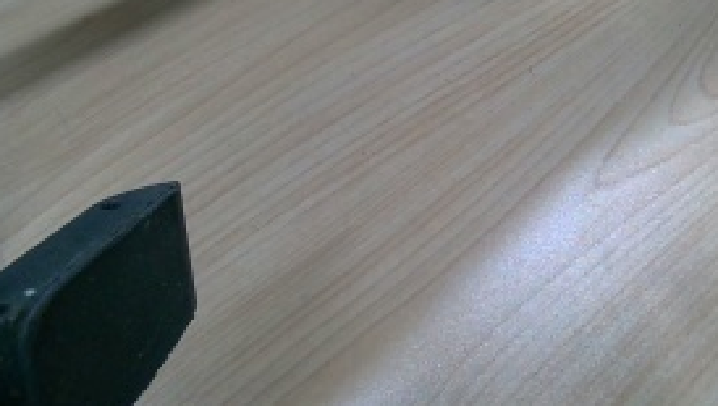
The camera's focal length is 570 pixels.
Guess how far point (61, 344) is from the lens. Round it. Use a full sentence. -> The z-distance from the camera to point (61, 344) is 6 cm.
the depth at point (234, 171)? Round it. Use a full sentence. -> Measured from the camera, point (234, 171) is 17 cm away.
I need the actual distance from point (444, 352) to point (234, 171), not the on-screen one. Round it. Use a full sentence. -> The vector from point (444, 352) to point (234, 171) has a length of 9 cm.
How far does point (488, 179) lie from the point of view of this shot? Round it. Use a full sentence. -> From where the picture was taken, point (488, 179) is about 15 cm away.
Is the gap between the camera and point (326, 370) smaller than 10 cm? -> No
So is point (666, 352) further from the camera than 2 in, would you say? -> Yes
